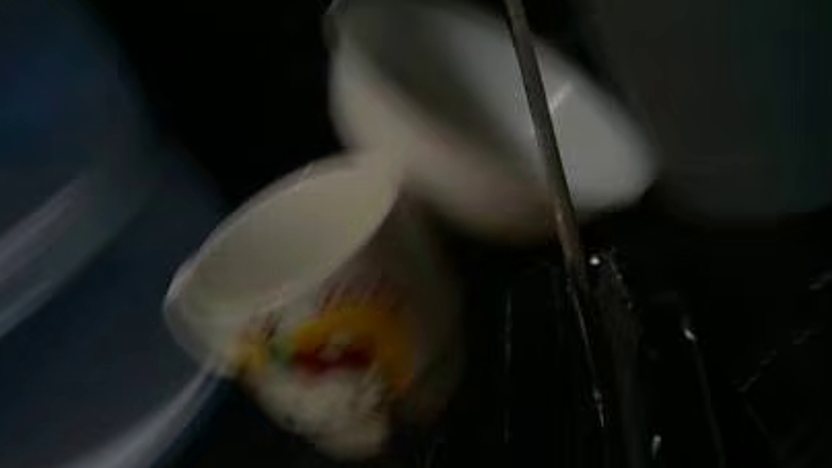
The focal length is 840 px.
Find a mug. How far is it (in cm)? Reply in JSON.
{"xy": [318, 297], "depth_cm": 28.7}
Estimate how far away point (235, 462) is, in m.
0.343
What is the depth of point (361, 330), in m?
0.299
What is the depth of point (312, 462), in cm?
32.4
